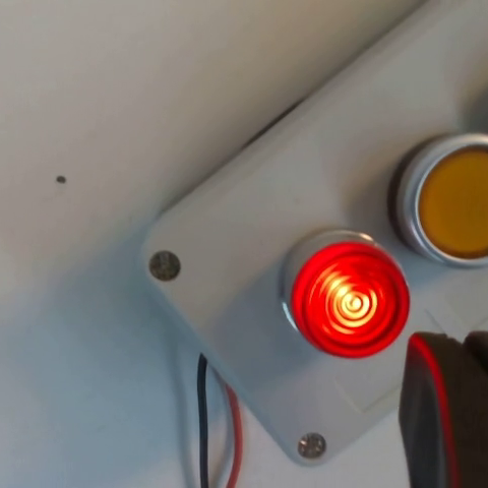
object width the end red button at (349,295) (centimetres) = 2.5
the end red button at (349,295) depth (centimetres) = 12.9
